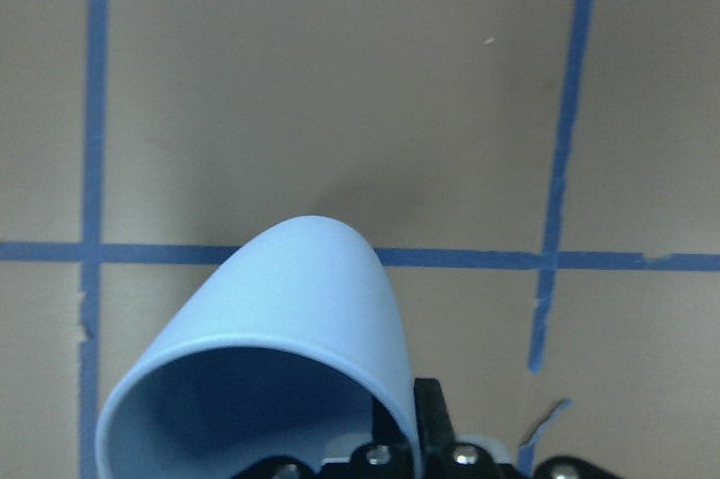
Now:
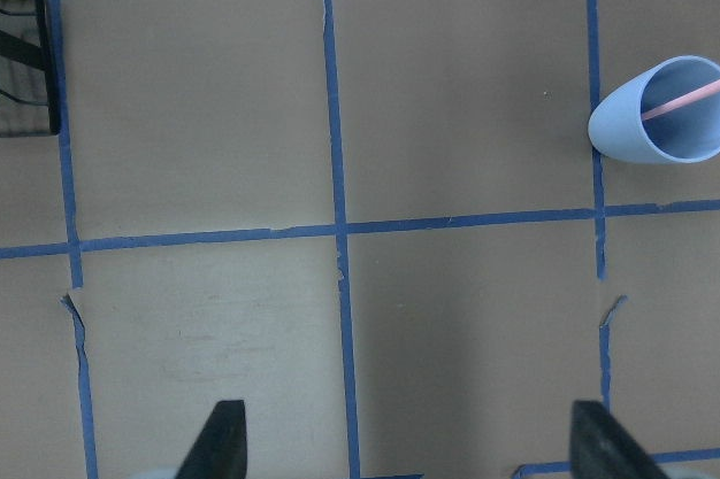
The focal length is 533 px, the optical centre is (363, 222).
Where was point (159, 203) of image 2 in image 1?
out of view
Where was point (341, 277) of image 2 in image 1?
[82, 337]
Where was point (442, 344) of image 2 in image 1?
hidden
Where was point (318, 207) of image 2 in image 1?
[44, 207]
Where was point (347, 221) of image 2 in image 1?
[103, 240]
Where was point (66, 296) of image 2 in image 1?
out of view
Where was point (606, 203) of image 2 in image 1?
[562, 247]
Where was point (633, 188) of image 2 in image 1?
[608, 227]
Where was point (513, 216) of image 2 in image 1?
[400, 255]
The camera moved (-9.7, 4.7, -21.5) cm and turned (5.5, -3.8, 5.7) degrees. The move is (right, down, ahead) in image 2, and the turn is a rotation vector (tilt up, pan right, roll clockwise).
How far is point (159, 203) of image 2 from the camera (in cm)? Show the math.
In image 1: out of view, so can't triangulate
Estimated depth: about 48.2 cm
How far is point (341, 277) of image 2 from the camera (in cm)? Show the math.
In image 1: (82, 337)
Lens distortion: small
With the camera's turn undone = (82, 337) rotated by (-5.5, 3.8, -5.7) degrees = (134, 413)
Shift in x = 134 - 341 = -207 px
Pixels from centre = 134 - 363 = -229 px
Depth = (focal length * move right - pixels from centre * move ahead) / shift = (533 * (-9.7) - (-229) * (-21.5)) / (-207) = (-5170.1 - 4923.5) / (-207) = -10093.6 / (-207) = 48.8 cm
